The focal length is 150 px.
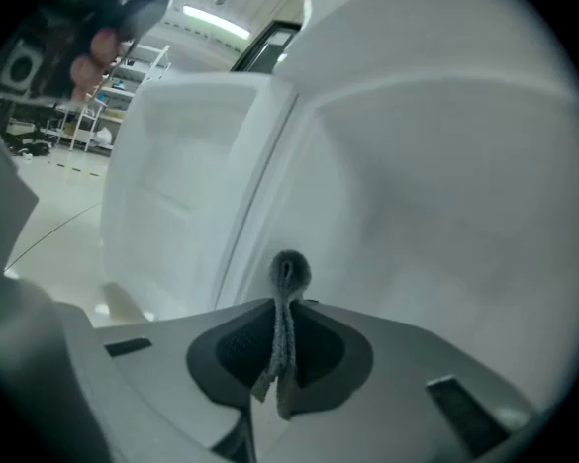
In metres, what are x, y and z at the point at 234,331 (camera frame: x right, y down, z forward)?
(-0.026, 0.048, 0.061)

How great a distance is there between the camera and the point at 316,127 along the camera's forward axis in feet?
0.342

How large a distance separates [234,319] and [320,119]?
0.487 ft

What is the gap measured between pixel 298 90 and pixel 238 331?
0.173 meters

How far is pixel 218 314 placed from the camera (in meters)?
0.073

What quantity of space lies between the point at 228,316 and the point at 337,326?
58 millimetres

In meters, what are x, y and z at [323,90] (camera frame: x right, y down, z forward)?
(0.026, -0.105, 0.085)

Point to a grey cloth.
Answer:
(287, 271)

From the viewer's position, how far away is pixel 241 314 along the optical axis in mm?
76

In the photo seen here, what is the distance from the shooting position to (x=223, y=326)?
62 millimetres

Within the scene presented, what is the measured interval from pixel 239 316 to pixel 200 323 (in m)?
0.021

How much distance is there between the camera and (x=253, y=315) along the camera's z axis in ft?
0.255

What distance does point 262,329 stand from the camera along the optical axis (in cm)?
8.0

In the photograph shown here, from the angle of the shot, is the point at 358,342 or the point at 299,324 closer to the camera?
the point at 358,342

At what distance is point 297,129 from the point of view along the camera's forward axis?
105 mm

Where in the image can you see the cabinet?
(440, 223)

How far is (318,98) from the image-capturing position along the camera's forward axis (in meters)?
0.090
